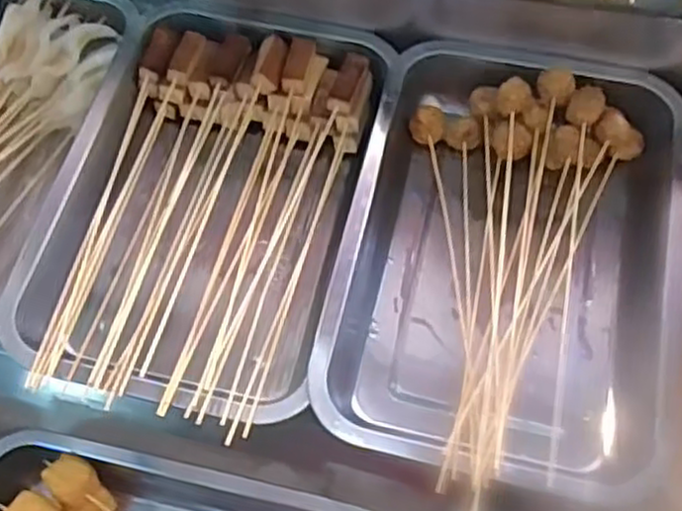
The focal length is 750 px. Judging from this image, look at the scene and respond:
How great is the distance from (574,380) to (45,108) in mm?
426

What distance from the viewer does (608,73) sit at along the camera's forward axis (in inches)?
21.54

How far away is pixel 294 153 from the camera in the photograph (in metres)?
0.554

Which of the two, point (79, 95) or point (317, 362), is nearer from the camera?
point (317, 362)

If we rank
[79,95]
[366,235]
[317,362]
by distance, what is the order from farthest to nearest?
[79,95]
[366,235]
[317,362]

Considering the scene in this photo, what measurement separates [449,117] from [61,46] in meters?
0.297

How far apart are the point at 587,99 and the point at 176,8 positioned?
30.9cm

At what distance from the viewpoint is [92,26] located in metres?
0.583

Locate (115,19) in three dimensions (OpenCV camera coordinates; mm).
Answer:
(-171, -179, 572)

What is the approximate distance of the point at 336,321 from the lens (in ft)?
1.521

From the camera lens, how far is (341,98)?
0.539 metres

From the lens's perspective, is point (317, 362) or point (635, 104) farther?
point (635, 104)

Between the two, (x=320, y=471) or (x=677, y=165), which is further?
(x=320, y=471)

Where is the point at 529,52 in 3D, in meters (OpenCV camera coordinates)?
(0.138, -0.149, 0.561)

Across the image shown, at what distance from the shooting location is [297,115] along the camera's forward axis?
550mm

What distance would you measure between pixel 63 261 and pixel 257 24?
22.9 centimetres

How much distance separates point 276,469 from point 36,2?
1.304 feet

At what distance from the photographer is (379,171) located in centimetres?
50.8

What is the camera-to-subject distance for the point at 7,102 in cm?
54.7

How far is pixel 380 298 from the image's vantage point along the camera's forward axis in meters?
0.517

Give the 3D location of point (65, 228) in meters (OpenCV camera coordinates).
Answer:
(-0.183, -0.018, 0.497)

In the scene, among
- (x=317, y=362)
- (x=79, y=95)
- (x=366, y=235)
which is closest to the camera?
(x=317, y=362)
